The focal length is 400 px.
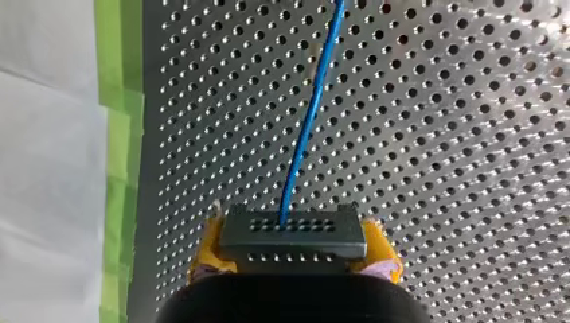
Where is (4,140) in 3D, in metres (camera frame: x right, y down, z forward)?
(-0.344, -0.039, 0.495)

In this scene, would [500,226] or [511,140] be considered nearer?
[511,140]

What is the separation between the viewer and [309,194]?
41.5cm

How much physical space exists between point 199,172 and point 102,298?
0.27m

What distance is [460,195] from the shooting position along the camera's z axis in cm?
37.7

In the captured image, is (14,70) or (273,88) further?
(14,70)

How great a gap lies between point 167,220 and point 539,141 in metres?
0.39

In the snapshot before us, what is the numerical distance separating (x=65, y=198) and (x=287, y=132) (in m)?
0.31

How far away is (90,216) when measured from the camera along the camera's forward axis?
19.92 inches

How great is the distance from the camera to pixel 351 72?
0.35 meters

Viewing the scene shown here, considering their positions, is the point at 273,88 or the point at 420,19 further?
the point at 273,88

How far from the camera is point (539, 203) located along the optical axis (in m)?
0.36

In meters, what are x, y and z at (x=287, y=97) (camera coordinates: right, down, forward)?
(0.000, -0.070, 0.376)

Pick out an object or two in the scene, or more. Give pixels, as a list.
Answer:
- connector (293, 226)

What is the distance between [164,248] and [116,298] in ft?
0.43

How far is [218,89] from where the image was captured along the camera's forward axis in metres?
0.39

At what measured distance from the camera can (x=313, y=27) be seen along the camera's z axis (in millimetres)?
344

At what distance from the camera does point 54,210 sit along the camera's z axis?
1.716 ft
